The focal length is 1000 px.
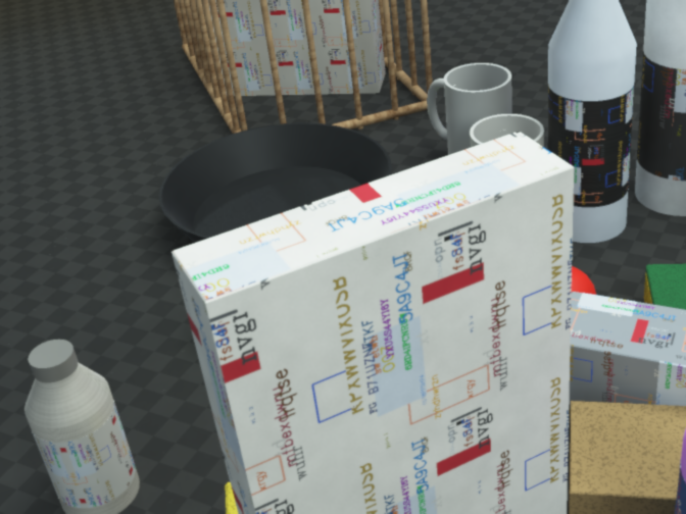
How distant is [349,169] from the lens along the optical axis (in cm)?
110.1

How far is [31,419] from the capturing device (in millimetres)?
692

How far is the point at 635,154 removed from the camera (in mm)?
1080

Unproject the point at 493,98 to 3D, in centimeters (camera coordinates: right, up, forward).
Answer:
(15.2, 16.1, 101.2)

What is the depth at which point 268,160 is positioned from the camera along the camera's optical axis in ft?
3.717

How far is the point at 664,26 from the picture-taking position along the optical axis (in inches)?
34.69

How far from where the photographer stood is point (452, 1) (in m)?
1.509

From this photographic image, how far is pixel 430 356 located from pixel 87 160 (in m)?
0.786

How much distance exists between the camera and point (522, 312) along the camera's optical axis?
54.1 centimetres

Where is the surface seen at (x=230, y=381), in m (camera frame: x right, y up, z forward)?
(-0.053, -0.059, 0.474)

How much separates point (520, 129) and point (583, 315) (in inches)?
11.16

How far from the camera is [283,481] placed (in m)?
0.522

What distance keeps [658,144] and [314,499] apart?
0.566 metres

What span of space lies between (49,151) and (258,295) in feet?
2.817

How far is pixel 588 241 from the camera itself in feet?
3.127

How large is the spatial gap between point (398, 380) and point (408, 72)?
0.851 meters

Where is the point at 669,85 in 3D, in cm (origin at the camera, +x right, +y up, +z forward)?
(29.7, 15.7, 90.6)

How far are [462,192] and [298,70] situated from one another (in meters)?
0.813
